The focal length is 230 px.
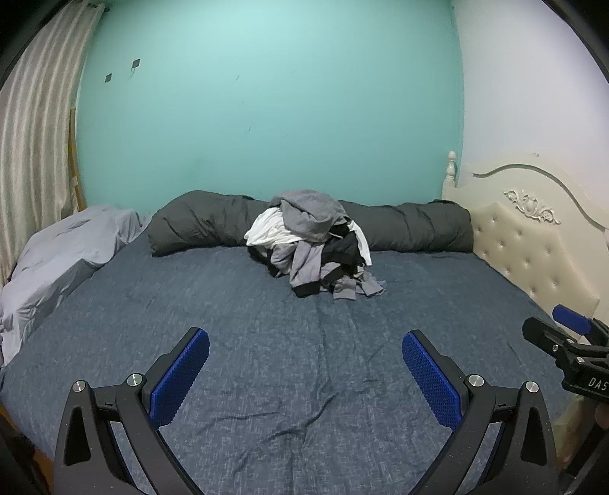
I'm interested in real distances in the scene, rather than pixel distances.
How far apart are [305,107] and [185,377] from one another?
1308mm

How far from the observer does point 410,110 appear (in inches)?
41.63

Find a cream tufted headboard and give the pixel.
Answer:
(533,244)

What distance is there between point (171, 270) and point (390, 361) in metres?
0.84

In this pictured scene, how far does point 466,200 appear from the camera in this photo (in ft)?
3.58

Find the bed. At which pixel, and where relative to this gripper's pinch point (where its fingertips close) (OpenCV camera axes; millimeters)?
(228, 305), offset (-239, 108, 569)

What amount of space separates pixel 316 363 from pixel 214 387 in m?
0.25

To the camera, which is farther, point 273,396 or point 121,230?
point 121,230

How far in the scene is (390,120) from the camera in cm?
109.6

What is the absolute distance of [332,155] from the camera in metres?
1.20

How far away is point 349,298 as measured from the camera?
0.77m

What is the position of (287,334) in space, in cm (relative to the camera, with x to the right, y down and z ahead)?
(-4.7, 20.2, 61.4)

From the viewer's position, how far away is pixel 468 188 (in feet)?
3.48

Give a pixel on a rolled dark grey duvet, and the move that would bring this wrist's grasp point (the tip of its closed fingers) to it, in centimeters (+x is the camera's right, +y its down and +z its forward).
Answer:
[198, 221], offset (-46.5, -20.2, 80.8)

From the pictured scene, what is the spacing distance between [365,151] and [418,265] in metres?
0.69

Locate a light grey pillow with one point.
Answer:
(65, 251)

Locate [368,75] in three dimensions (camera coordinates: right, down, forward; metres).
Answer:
(0.349, -1.023, 0.967)

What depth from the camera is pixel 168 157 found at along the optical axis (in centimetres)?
109.5

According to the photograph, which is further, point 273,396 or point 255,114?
point 255,114

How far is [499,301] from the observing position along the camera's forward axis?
69.1cm

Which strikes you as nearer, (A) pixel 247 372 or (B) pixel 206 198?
(A) pixel 247 372
